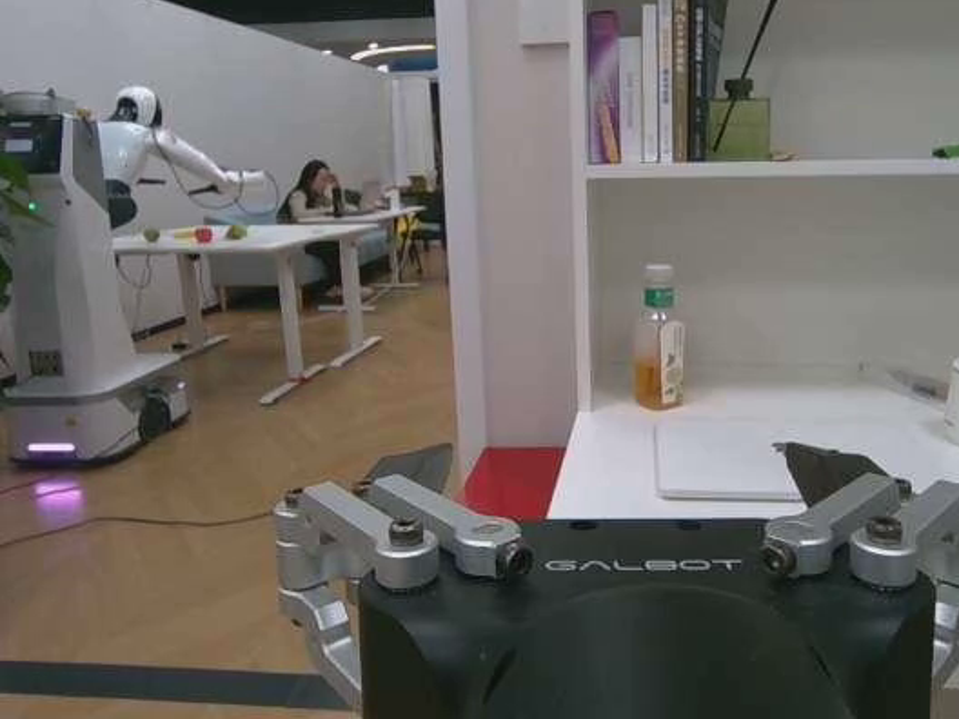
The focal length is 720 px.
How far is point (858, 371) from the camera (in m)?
1.164
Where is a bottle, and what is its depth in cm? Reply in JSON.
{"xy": [660, 336], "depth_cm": 98.5}
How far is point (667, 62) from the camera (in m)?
0.957
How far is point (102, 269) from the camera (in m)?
2.636
